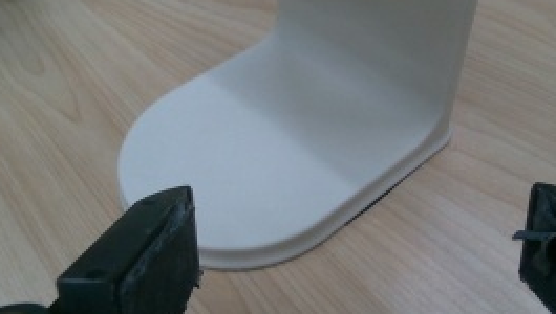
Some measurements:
From the camera, point [91, 15] is more distant than point [89, 289] by 22 centimetres.
Seen from the camera, point [154, 99] lies at a depth of 23 centimetres.
Seen from the camera, point [3, 289] lies at a depth of 17 centimetres.
The distance separating point [91, 15] and point [3, 289] is roughly 18 centimetres.
When point [1, 172] and point [544, 26] are compared by distance to the camera, the closer is point [1, 172].
Taking depth into account, point [89, 289] and point [154, 99] are 17 centimetres apart.
